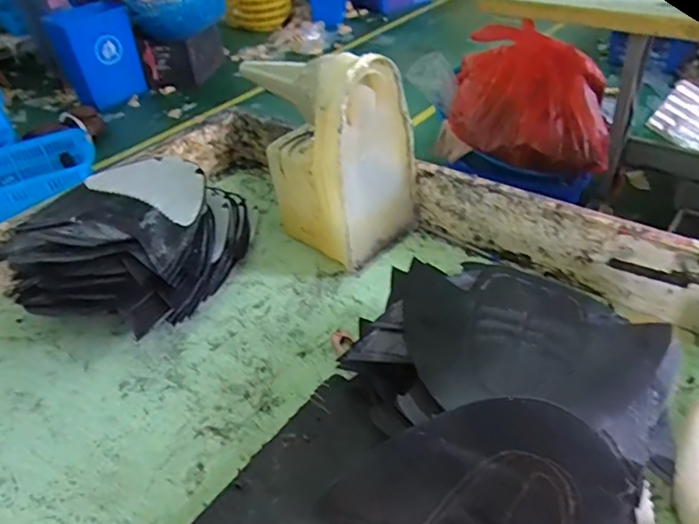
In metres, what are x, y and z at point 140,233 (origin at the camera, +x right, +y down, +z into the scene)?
(-0.198, -0.027, 0.511)

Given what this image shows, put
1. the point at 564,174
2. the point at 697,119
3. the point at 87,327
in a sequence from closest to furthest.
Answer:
the point at 87,327
the point at 564,174
the point at 697,119

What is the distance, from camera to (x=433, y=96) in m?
1.715

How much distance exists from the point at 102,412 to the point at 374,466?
0.262m

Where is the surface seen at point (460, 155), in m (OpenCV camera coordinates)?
(0.327, -0.314, 1.590)

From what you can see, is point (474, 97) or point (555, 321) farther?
point (474, 97)

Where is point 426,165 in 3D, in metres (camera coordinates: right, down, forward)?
(0.082, -0.103, 0.572)

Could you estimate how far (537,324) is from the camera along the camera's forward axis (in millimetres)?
397

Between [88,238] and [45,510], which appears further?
[88,238]

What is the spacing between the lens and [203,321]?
533 mm

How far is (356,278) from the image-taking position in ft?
1.832

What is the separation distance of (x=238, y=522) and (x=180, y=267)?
0.230m

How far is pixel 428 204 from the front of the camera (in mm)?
597

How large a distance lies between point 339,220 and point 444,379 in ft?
0.695

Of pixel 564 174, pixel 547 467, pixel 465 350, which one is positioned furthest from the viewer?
pixel 564 174

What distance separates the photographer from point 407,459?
1.047 ft

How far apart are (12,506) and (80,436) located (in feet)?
0.210

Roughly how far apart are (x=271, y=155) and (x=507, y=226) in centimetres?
25.3

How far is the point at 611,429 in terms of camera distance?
328 millimetres

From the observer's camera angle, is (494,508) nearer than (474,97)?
Yes

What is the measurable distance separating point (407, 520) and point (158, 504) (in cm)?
18.9

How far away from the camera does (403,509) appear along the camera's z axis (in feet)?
1.066

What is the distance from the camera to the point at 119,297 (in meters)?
0.496
